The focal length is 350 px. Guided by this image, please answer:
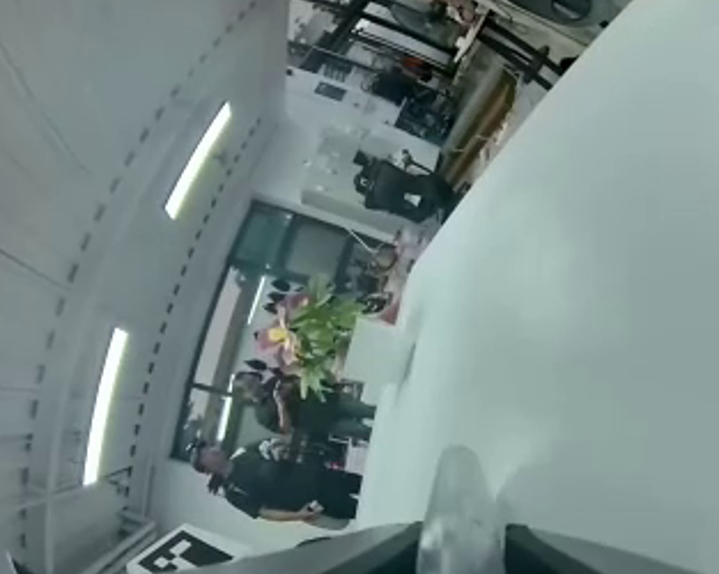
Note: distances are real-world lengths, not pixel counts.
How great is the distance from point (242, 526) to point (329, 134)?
5.047 metres

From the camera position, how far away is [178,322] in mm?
4366

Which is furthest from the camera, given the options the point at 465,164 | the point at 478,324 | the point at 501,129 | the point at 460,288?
the point at 465,164

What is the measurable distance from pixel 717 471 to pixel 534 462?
0.274ft

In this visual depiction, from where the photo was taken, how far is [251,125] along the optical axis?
4.808 meters

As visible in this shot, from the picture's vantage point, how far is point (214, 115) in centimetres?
326.2

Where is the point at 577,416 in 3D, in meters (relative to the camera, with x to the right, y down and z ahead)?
(0.080, 0.047, 0.105)

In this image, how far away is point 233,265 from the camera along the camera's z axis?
4868 mm

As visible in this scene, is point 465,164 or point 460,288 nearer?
point 460,288

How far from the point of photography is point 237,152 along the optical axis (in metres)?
4.824

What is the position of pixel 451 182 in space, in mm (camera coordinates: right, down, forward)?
(1087, -1340, 4276)

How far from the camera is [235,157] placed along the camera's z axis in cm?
484.1

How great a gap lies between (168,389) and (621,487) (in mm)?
4937

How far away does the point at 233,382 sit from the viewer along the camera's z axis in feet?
14.436

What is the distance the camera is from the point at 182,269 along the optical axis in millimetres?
4410

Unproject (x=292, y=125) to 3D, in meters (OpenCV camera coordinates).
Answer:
(-1.011, -2.289, 5.078)

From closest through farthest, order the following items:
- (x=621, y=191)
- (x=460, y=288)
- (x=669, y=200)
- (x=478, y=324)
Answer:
(x=669, y=200)
(x=621, y=191)
(x=478, y=324)
(x=460, y=288)

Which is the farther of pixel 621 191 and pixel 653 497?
pixel 621 191

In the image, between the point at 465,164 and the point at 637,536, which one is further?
the point at 465,164

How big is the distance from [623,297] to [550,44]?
3.410 m

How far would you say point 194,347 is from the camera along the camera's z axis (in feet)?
14.741

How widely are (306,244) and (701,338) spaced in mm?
5081

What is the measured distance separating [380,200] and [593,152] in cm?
356.0
